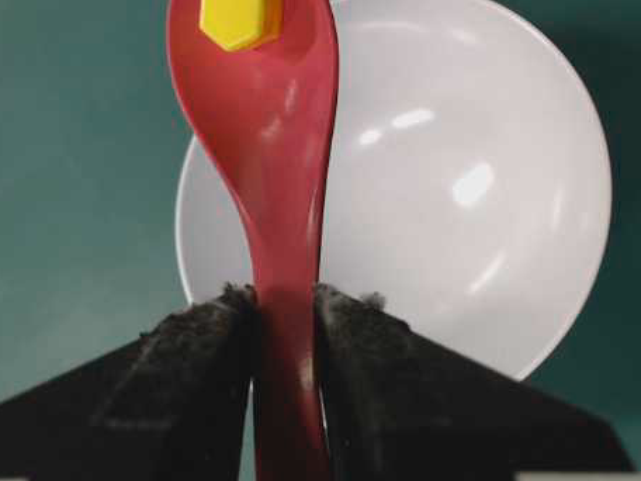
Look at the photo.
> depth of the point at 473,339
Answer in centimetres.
35.0 cm.
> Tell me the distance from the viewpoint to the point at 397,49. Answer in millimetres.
372 mm.
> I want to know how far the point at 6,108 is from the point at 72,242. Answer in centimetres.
9.5 cm.
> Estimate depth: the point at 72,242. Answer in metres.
0.464 m.
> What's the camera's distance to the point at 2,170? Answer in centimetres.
49.4 cm.
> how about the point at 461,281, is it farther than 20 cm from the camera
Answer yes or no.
Yes.
